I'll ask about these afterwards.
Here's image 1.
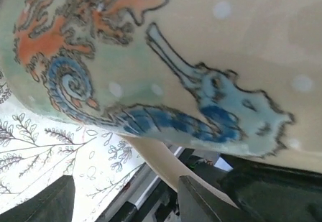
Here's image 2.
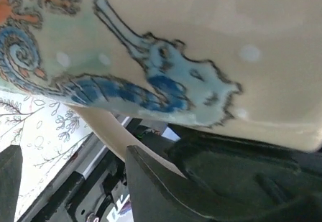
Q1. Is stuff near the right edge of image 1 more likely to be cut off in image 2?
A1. No

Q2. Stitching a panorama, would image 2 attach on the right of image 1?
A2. Yes

